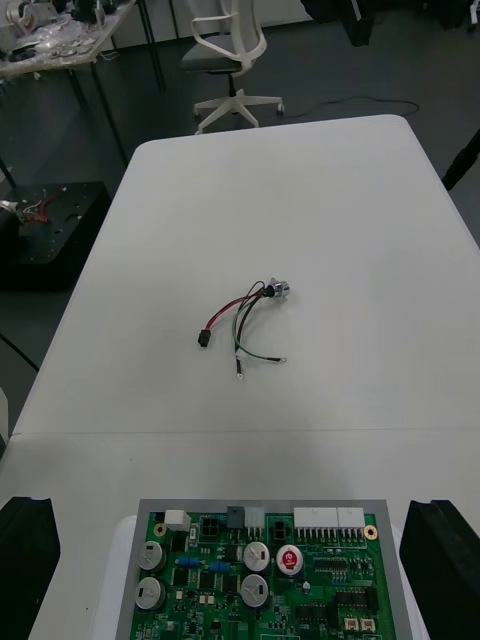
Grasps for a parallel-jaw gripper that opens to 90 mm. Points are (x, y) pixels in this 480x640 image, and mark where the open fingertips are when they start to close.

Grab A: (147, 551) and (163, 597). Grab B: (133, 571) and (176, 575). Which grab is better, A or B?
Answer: B

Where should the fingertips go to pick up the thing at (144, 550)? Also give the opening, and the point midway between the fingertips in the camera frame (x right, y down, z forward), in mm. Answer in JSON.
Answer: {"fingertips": [[127, 577], [182, 576]], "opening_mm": 40, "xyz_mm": [-57, 183, 278]}

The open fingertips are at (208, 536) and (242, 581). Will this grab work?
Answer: No

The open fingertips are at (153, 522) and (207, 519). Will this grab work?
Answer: Yes

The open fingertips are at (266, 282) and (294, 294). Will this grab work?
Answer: Yes

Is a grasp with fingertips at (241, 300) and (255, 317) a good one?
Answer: No

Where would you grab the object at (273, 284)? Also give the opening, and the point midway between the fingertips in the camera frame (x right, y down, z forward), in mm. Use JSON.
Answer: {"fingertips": [[263, 281], [279, 305]], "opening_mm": 64, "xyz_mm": [61, -47, 652]}

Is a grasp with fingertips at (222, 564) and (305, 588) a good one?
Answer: No

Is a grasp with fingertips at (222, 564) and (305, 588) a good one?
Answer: No

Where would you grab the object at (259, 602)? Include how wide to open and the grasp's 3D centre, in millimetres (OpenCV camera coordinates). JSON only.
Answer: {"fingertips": [[246, 629], [271, 528]], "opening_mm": 62, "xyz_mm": [17, 176, 269]}

